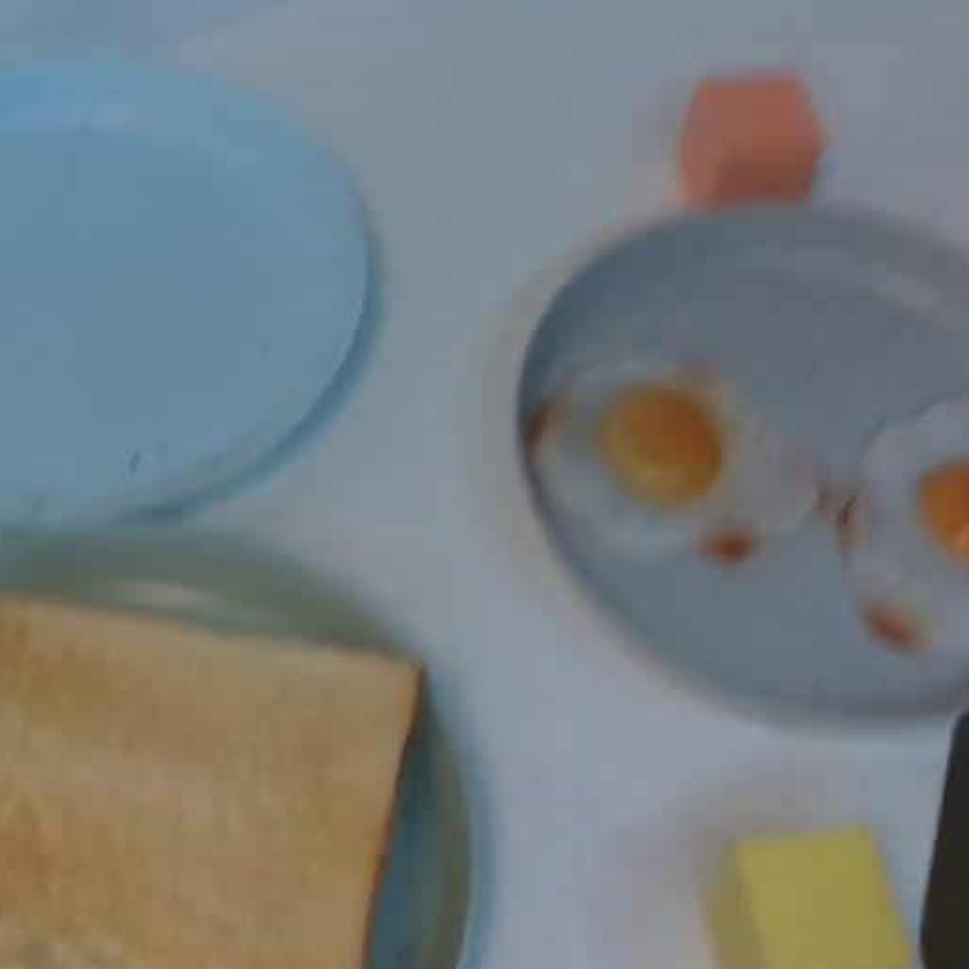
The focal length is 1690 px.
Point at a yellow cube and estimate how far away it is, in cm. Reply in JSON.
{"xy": [805, 917], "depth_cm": 38.7}
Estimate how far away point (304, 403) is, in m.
0.506
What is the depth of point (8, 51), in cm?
57.7
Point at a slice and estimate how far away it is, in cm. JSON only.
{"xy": [113, 908], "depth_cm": 36.7}
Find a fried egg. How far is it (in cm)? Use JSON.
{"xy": [655, 452], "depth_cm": 49.7}
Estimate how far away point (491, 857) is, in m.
0.429
